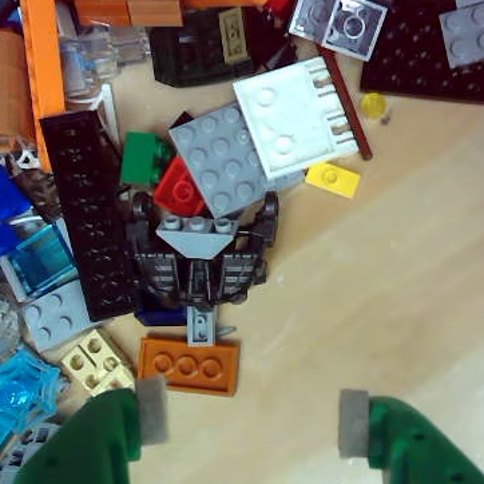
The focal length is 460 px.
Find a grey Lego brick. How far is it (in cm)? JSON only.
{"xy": [215, 149], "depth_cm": 18.8}
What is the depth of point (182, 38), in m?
0.193
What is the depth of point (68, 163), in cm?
18.7
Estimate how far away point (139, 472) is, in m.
0.212
